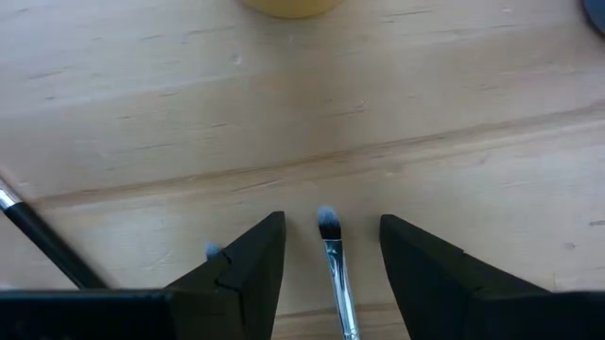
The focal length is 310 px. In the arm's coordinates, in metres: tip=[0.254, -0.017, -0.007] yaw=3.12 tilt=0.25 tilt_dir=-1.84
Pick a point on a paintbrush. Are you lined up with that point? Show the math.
Paintbrush: at (333, 264)
Going straight down, the gripper lands at: (333, 226)
Offset right in the picture ≈ -0.001 m
Offset up in the picture ≈ -0.012 m
Picture right, in the arm's axes = (cos(yaw), sin(yaw)) = (cos(3.12), sin(3.12)) = (-1.000, 0.022)
Picture up, in the arm's axes = (-sin(yaw), cos(yaw)) = (-0.022, -1.000)
Move = offset right * picture right + offset up * picture up = -0.001 * (-1.000, 0.022) + (-0.012) * (-0.022, -1.000) = (0.001, 0.012) m
Target = tip + move = (0.254, -0.017) + (0.001, 0.012) = (0.255, -0.005) m
Length of the move = sqrt(0.001^2 + 0.012^2) = 0.012 m
Lined up (within 0.02 m)? 0.012 < 0.02, so yes
